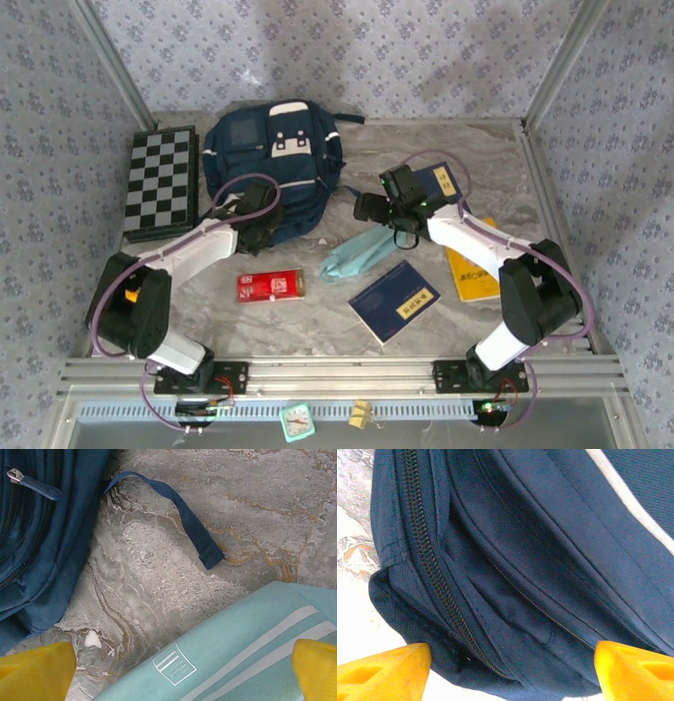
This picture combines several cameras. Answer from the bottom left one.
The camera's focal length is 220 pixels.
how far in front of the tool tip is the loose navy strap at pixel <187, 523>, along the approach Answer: 13.1 centimetres.
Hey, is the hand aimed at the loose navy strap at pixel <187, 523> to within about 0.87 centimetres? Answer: No.
